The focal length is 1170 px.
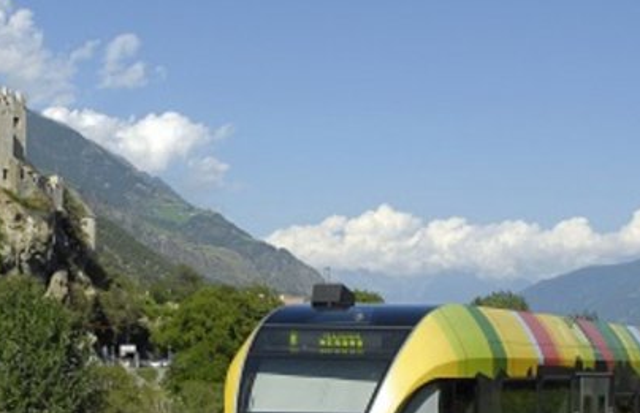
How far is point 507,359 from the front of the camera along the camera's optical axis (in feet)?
44.2

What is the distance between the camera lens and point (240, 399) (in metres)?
12.4

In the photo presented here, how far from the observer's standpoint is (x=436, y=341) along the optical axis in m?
12.1

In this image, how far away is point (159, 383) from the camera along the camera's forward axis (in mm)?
74290

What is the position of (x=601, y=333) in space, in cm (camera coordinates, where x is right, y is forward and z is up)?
(411, 1775, -188)

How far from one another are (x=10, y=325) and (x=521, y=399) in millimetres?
37198

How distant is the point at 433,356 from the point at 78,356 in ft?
130

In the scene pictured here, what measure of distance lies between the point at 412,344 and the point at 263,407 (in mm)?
1679

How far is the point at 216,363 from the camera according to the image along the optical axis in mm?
76617

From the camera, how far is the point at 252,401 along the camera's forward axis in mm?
12266

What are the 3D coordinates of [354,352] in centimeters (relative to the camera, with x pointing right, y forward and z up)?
(35, 1214, -150)

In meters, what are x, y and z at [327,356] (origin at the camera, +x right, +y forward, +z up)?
(0.07, 12.22, -1.57)

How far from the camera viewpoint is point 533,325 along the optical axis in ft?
49.2

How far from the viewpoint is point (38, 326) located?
47671 mm

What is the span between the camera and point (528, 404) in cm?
1391
